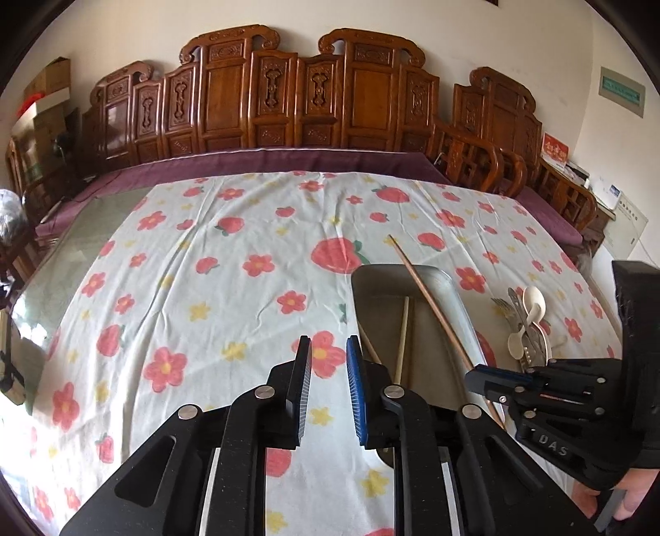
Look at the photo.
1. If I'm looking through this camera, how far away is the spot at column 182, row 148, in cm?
About 100.6 cm.
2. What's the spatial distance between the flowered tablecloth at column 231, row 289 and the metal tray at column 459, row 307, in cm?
About 27.3 cm.
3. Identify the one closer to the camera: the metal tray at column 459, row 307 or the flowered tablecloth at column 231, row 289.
The metal tray.
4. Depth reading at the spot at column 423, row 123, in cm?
About 102.3 cm.
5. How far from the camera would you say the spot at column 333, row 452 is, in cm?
About 18.7 cm.
